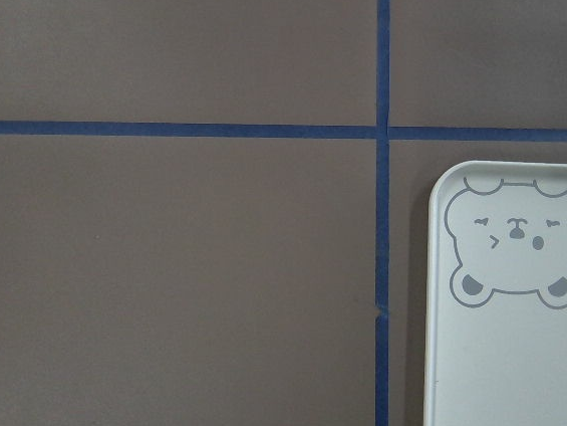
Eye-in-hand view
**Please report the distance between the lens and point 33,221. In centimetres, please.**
35.0 centimetres.

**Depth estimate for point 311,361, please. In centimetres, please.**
35.1 centimetres.

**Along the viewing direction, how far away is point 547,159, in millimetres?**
356 millimetres.

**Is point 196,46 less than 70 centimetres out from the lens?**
Yep.

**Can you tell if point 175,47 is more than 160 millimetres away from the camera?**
Yep.

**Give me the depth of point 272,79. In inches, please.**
13.9 inches.

